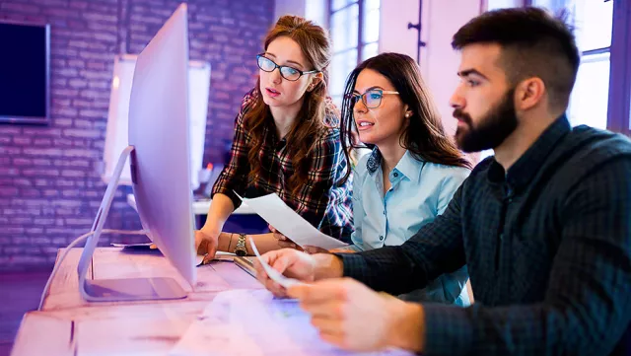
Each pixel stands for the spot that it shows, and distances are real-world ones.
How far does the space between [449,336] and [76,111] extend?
478 cm

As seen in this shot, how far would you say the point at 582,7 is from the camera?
2135 mm

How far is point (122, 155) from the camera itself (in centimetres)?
115

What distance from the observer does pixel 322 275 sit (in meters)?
1.17

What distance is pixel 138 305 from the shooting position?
1.08m

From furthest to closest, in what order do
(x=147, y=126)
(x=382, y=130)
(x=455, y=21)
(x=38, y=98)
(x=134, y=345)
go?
1. (x=38, y=98)
2. (x=455, y=21)
3. (x=382, y=130)
4. (x=147, y=126)
5. (x=134, y=345)

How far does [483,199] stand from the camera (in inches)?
42.6

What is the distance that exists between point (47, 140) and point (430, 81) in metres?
3.44

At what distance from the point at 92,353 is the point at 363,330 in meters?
0.39

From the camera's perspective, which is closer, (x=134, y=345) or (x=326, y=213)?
(x=134, y=345)

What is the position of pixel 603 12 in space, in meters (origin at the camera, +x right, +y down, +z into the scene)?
(1.00, -0.57, 2.03)

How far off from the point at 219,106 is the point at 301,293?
4638 millimetres

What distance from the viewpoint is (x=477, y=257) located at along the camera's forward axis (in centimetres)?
110

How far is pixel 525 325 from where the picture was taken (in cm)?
74

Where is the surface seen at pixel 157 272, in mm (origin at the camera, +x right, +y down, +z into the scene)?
(-370, 221, 1376)

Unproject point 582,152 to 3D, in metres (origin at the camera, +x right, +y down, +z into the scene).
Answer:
(0.40, -0.04, 0.89)

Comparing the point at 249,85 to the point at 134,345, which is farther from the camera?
the point at 249,85

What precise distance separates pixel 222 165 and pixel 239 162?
328 centimetres

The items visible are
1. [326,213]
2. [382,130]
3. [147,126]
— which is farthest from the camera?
[326,213]

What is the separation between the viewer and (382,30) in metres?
3.23

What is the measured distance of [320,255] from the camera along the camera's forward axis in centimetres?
119

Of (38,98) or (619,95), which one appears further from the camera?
(38,98)

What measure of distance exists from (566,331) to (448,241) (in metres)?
0.48
